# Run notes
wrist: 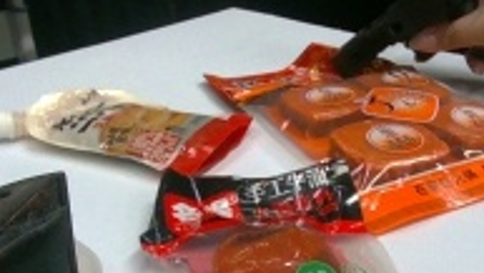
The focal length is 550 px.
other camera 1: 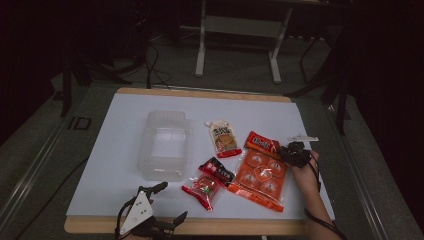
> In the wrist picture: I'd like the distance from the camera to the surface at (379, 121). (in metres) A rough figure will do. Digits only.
0.35
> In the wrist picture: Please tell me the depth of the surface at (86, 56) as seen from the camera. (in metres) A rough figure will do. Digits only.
0.58
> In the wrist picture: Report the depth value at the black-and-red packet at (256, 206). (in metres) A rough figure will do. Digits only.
0.29
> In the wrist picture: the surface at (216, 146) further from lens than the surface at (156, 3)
no
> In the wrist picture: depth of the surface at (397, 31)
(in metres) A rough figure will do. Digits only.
0.43
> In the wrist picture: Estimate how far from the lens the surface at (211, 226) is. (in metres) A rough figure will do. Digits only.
0.27
